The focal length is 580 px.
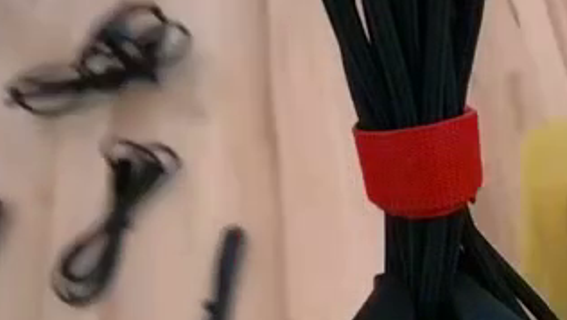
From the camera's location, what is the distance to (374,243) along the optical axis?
372mm

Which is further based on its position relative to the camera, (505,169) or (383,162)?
(505,169)

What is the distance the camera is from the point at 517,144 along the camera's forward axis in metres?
0.36

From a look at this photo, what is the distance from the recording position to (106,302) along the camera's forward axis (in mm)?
424

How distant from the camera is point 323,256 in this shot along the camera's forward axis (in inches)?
15.00

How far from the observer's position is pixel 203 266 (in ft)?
1.34

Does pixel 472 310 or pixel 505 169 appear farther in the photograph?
pixel 505 169

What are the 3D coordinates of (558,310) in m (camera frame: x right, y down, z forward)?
(0.159, 0.087, 0.314)

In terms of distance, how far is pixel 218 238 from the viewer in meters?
0.41

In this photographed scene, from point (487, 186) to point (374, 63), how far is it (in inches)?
11.37

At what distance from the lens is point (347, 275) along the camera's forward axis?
14.53 inches

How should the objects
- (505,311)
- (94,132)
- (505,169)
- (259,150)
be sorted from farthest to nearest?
1. (94,132)
2. (259,150)
3. (505,169)
4. (505,311)

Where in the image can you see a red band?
[415,164]

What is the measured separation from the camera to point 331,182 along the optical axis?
0.40 meters

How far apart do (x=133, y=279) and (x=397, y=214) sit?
356 millimetres

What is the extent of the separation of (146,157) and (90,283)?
0.10m

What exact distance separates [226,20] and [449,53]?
419 millimetres

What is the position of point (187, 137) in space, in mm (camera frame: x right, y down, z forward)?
(-70, -16, 462)
